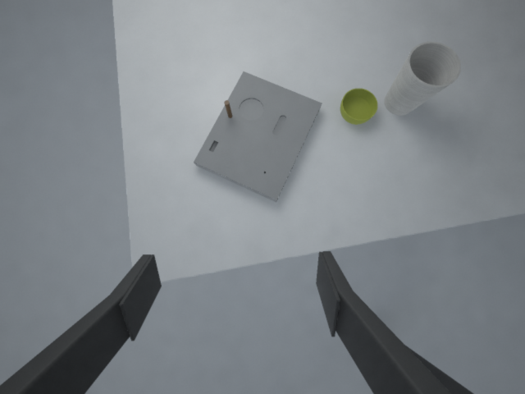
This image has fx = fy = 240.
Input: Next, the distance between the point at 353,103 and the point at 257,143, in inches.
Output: 7.8
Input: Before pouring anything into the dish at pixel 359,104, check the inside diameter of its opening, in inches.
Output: 2.4
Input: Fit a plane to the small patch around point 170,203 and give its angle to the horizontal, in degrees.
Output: 0
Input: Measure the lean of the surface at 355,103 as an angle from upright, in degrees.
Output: 90
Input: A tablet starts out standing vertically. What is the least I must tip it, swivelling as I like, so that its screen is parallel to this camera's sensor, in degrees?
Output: 79
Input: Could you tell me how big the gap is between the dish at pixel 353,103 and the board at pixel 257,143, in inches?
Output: 1.3
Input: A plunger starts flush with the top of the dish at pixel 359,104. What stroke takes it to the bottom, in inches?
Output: 0.8
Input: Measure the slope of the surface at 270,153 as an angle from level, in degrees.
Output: 0
